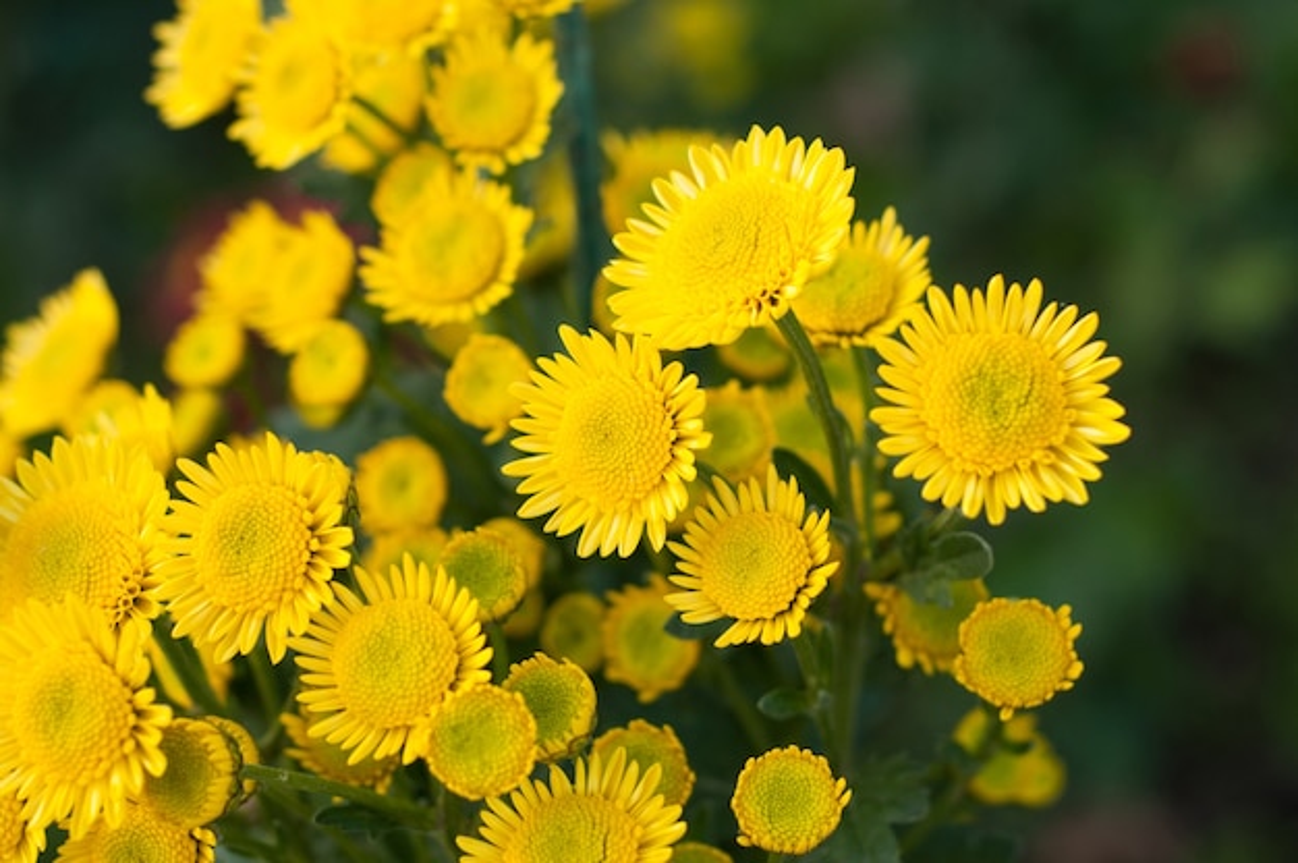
Is the flower center at column 996, row 403 more than 2 in wide, edge to edge? (yes/no)

no

